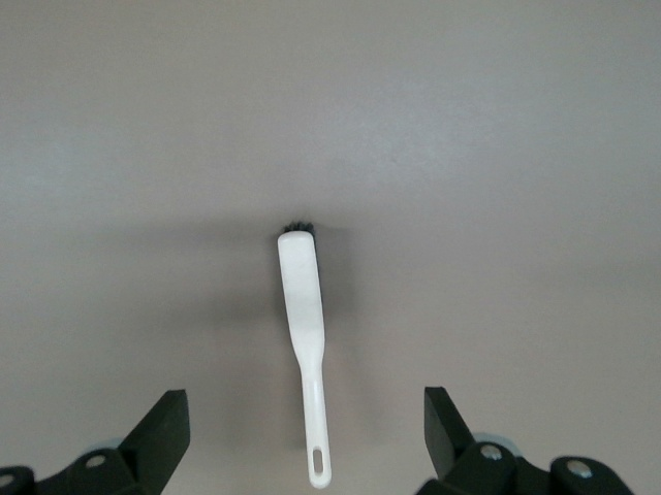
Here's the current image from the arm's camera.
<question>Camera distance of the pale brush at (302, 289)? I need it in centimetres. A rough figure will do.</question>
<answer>Its depth is about 44 centimetres.</answer>
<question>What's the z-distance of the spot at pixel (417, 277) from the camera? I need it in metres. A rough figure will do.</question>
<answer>It's roughly 0.48 metres from the lens.</answer>
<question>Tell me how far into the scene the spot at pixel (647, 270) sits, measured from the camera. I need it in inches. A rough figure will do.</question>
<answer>18 inches or so.</answer>
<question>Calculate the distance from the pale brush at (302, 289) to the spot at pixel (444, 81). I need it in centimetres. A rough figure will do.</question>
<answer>About 28 centimetres, straight-line.</answer>
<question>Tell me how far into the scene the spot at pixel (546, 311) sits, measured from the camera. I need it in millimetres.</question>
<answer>About 481 millimetres from the camera.</answer>
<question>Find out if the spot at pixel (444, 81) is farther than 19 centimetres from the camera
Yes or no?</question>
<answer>Yes</answer>
